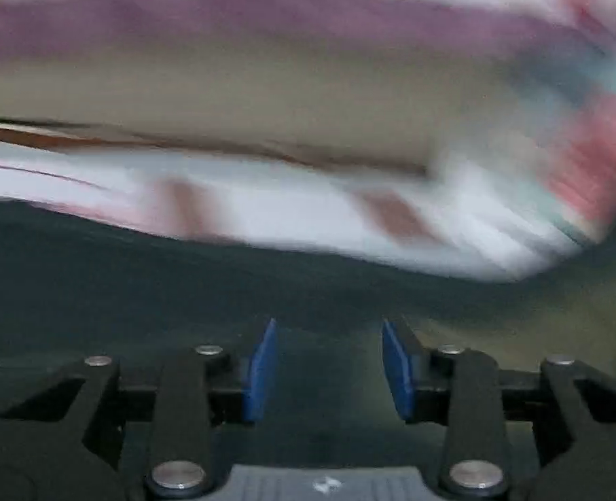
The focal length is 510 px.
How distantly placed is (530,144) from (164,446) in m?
0.544

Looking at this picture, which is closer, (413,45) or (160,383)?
(160,383)

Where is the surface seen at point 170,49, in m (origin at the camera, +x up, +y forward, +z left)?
(0.144, 0.337, 0.101)

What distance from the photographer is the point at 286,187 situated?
15.64 inches

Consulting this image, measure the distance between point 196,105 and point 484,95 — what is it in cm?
28.6

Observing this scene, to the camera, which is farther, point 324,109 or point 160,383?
point 324,109

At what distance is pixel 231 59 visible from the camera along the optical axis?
0.361 metres

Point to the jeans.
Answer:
(46, 279)

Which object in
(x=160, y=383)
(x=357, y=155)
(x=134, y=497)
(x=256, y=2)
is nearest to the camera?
(x=134, y=497)

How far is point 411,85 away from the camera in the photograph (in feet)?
1.446

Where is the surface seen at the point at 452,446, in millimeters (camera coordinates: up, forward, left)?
(-29, 69, -21)

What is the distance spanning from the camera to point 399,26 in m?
0.388

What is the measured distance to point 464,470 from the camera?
0.063m

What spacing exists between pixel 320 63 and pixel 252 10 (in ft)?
0.257

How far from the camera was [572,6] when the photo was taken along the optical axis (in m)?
0.408

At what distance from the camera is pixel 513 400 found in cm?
9.1

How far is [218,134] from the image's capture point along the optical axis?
40.6cm

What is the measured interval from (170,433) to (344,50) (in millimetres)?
374
